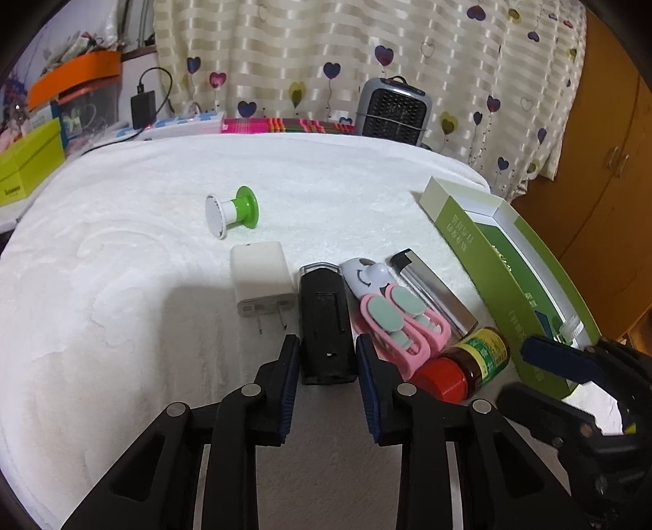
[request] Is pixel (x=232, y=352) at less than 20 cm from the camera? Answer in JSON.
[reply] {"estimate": true}
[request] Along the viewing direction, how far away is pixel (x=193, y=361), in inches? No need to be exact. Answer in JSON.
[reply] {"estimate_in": 4}
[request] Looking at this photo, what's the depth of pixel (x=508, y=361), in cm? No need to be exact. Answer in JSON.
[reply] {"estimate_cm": 11}
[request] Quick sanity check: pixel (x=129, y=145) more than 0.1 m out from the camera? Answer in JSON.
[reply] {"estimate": true}
